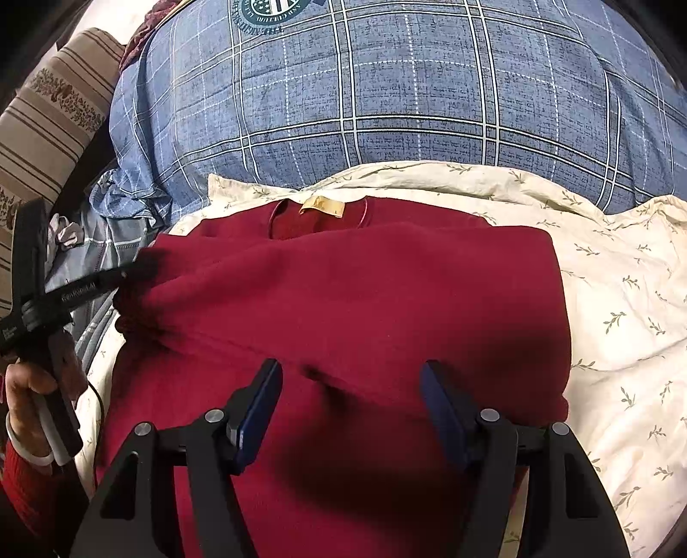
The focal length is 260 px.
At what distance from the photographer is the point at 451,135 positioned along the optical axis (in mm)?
224

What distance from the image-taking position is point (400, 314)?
0.456ft

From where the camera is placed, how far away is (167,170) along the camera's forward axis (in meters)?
0.363

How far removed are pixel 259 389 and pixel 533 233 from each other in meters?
0.198

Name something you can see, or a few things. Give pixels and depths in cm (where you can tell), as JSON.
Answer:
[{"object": "cream leaf-print sheet", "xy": [622, 301]}, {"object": "tan label", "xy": [323, 207], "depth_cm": 25.4}]

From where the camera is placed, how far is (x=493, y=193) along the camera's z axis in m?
0.234

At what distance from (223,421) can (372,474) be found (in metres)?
0.075

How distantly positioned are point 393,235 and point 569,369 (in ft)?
0.458

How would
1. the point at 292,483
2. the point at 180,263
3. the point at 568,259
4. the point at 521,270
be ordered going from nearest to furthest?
the point at 292,483, the point at 521,270, the point at 568,259, the point at 180,263

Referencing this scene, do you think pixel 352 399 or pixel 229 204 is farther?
pixel 229 204

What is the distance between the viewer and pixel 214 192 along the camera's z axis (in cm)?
34.1

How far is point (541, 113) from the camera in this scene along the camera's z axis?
166mm

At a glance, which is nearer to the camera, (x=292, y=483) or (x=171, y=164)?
(x=292, y=483)

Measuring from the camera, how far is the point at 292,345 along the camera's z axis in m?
0.148

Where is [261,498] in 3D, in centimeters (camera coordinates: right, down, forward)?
(-4.5, 10.7, 10.2)

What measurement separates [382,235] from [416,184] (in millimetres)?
118

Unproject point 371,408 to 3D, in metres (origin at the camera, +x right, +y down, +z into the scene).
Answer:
(0.012, 0.058, 0.124)

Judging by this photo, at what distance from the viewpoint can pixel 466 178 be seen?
0.238m
